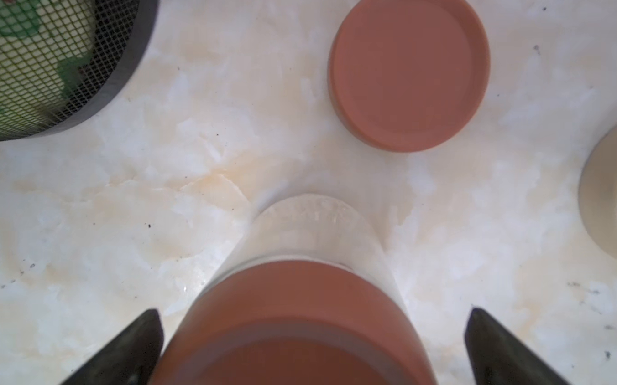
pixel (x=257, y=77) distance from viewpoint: 0.173 m
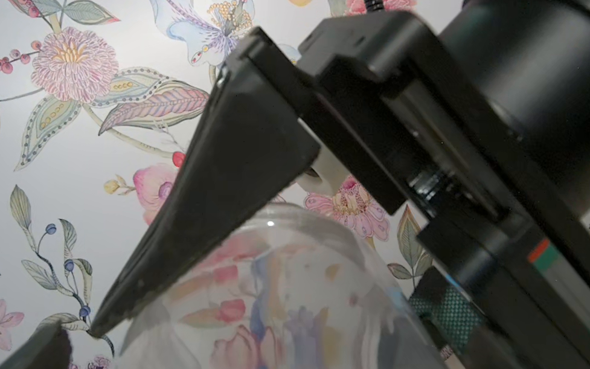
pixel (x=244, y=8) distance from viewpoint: 0.548 m
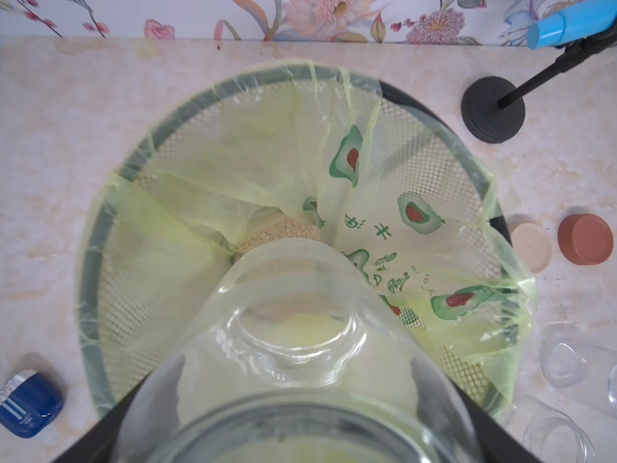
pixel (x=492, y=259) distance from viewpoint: 0.151 m
